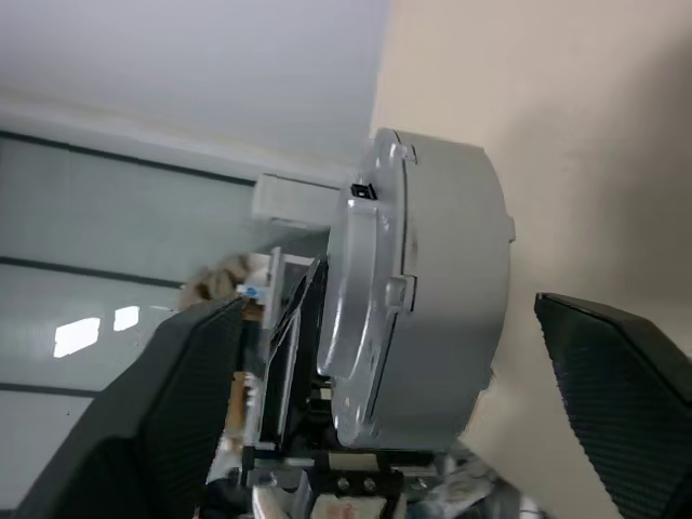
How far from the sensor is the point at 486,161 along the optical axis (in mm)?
100

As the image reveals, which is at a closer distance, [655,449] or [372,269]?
[655,449]

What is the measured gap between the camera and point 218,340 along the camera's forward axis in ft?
0.27

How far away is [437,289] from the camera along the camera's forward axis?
3.15 inches

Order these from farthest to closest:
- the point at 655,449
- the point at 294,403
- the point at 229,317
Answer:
the point at 294,403 → the point at 229,317 → the point at 655,449

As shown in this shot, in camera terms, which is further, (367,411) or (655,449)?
(367,411)

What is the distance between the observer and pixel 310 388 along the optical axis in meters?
0.15

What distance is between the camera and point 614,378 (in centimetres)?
7.3

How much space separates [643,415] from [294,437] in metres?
0.11

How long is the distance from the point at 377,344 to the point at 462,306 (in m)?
0.02

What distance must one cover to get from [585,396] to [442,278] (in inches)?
1.41

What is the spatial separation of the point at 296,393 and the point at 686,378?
0.358 feet

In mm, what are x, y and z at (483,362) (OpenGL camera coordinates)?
(29, -21, -85)

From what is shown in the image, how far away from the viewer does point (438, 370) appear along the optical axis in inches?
3.29

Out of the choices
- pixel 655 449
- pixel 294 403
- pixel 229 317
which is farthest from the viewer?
pixel 294 403

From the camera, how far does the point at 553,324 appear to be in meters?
0.09

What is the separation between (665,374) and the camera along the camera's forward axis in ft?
0.21

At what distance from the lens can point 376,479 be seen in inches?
5.50

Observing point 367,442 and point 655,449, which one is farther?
point 367,442

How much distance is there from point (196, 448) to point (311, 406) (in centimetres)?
8.2

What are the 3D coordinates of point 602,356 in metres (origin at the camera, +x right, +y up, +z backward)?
(0.048, -0.018, -0.076)

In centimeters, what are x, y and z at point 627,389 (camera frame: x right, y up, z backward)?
(4.8, -2.2, -7.0)
